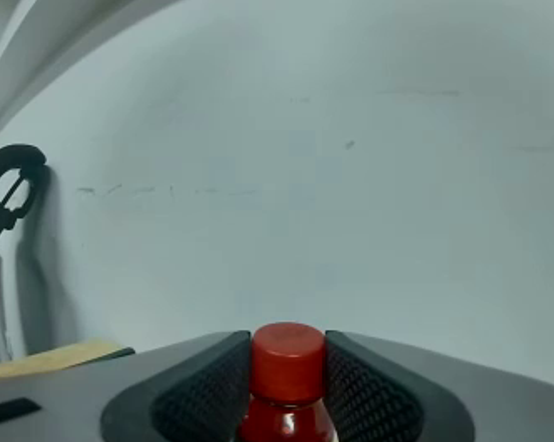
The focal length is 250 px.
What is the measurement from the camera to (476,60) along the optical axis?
0.174 m

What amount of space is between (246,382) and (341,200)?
0.166 m

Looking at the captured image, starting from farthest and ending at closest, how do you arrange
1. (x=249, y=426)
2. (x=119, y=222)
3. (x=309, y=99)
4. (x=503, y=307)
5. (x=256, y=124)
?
(x=119, y=222), (x=256, y=124), (x=309, y=99), (x=503, y=307), (x=249, y=426)

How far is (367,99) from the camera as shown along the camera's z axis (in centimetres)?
21.6

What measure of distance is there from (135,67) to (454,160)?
0.494m

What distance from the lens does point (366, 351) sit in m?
0.094

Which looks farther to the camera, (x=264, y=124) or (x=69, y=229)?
(x=69, y=229)

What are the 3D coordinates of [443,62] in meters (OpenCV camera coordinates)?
(0.158, -0.151, 0.187)

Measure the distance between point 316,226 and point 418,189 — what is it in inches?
3.81

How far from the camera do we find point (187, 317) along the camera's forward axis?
0.954 ft

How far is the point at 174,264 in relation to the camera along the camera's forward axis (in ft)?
0.989

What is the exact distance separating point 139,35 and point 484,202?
0.590 m

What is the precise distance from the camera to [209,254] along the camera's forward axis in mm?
280

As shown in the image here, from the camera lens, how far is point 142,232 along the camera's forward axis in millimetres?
328

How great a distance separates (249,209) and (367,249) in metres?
0.124

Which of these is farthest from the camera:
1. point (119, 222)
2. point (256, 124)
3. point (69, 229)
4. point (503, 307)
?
point (69, 229)

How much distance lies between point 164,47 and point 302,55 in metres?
0.255

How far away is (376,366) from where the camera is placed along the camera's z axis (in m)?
0.081

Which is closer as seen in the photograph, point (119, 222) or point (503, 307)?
point (503, 307)

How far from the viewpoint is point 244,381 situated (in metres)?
0.106

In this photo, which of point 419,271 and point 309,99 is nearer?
point 419,271

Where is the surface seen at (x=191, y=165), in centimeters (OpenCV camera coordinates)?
(-10.6, -6.7, 29.7)

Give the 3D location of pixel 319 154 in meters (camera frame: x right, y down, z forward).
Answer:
(0.041, -0.064, 0.233)
